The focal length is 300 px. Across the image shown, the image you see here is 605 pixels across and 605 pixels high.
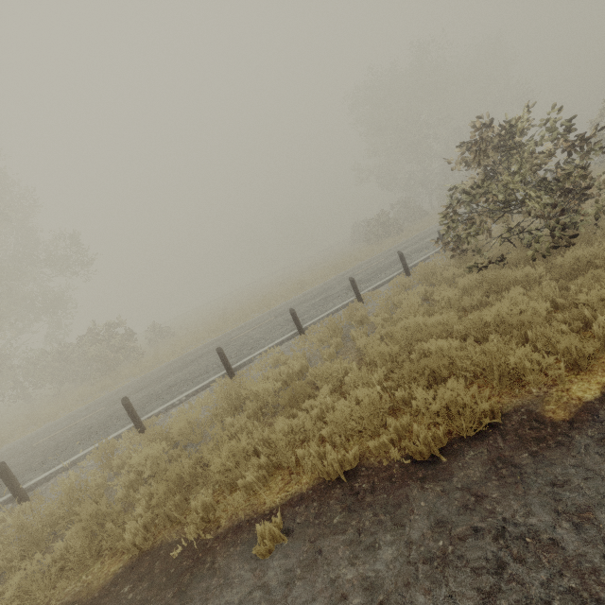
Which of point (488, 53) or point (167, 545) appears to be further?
point (488, 53)

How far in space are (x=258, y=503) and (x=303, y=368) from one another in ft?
11.0

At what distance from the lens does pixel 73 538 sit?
429 cm

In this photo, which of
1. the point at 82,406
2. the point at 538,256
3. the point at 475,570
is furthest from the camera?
the point at 82,406

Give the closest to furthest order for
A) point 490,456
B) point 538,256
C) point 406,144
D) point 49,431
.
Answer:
point 490,456 → point 538,256 → point 49,431 → point 406,144

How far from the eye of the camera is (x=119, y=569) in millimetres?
4020

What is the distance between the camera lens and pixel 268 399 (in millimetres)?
6047

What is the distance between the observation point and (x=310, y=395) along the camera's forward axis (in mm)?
5957

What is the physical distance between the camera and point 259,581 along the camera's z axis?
3129mm

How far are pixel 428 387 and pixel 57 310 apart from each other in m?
28.2

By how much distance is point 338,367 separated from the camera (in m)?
5.87

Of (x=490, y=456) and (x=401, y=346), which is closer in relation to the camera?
(x=490, y=456)

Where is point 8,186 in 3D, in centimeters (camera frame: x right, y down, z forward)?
(-2175, -855, 2234)

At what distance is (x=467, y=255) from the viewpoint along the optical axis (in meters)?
9.02

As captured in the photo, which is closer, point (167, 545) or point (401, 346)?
point (167, 545)

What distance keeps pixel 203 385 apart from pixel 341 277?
10.4m

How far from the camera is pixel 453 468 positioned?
3404 mm

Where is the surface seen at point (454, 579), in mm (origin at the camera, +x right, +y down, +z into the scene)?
(1250, 2286, 2492)

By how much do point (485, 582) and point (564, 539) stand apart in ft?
2.41

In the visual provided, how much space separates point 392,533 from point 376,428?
1399mm

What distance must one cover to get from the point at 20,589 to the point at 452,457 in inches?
234

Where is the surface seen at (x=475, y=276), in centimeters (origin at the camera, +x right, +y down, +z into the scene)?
(427, -64, 748)

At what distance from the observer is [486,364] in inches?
178
